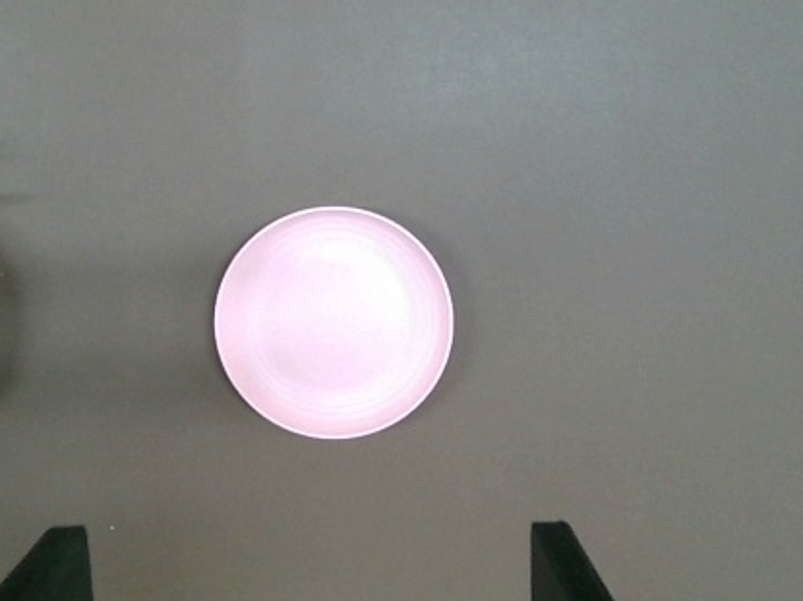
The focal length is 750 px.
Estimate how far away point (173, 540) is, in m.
0.672
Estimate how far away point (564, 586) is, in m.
0.123
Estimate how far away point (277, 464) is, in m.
0.662
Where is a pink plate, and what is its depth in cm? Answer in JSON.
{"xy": [331, 312], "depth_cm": 63.3}
